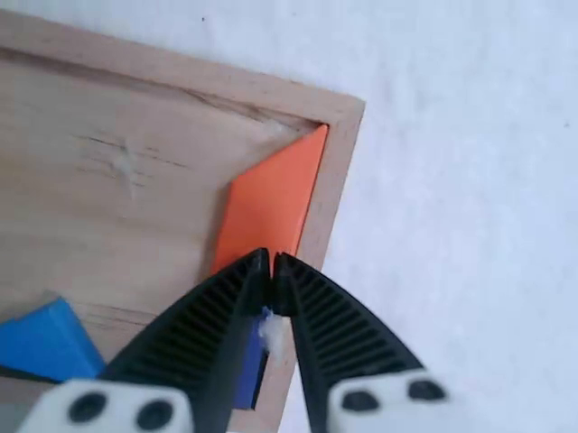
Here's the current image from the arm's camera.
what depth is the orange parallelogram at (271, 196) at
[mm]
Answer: 120 mm
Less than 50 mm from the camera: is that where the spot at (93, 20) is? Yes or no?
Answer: No
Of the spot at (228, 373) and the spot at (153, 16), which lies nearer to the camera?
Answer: The spot at (228, 373)
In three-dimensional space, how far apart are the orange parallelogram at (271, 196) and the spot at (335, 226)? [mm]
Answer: 26 mm
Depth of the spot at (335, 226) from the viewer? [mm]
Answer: 134 mm
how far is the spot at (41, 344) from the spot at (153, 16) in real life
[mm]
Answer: 103 mm
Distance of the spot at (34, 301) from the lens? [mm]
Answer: 128 mm
